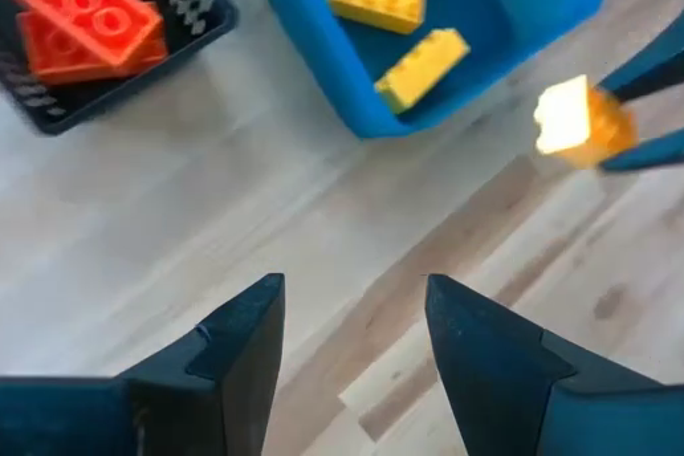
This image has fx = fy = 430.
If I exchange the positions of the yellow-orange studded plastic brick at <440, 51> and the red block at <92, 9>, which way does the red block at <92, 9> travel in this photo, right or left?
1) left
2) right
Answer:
2) right
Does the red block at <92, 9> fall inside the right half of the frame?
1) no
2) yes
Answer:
1) no
